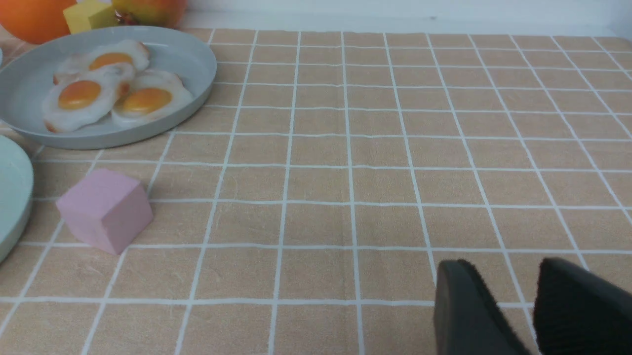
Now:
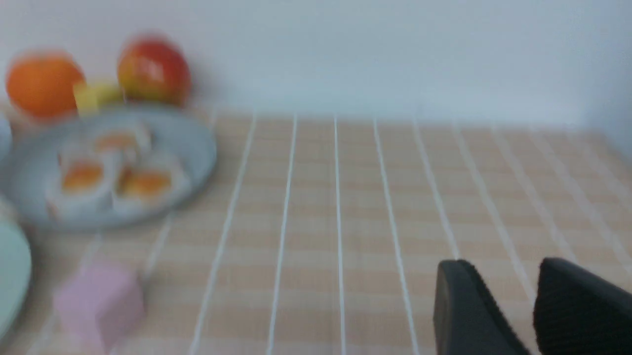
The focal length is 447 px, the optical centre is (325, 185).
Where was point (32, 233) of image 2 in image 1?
[31, 150]
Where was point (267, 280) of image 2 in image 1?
[275, 191]
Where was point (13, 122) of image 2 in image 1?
[3, 44]
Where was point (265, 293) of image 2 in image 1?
[273, 202]
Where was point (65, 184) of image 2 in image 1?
[62, 102]
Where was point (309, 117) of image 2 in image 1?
[314, 32]
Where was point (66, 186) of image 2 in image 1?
[63, 104]
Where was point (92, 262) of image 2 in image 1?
[95, 176]
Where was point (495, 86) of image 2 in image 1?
out of view
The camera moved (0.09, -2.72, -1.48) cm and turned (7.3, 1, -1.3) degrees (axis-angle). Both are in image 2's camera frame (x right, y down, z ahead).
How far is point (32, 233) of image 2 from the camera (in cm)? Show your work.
In image 1: (31, 150)
Lens distortion: small
With the camera's turn undone = (31, 150) rotated by (-7.3, -1, 1.3) degrees = (21, 200)
Parallax in y = 200 − 233 = -33 px
Pixels from centre = 200 − 185 = 15 px
Depth = (focal length × move down − pixels from centre × move ahead) / parallax = (447 × (-2.72) − 15 × (-1.48)) / (-33) = (-1215.84 − (-22.2)) / (-33) = -1193.64 / (-33) = 36.2 cm
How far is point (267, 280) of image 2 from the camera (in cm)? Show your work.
In image 1: (275, 191)
Lens distortion: small
With the camera's turn undone = (275, 191) rotated by (-7.3, -1, 1.3) degrees = (266, 247)
Parallax in y = 247 − 280 = -33 px
Pixels from centre = 247 − 185 = 62 px
Depth = (focal length × move down − pixels from centre × move ahead) / parallax = (447 × (-2.72) − 62 × (-1.48)) / (-33) = (-1215.84 − (-91.76)) / (-33) = -1124.08 / (-33) = 34.1 cm
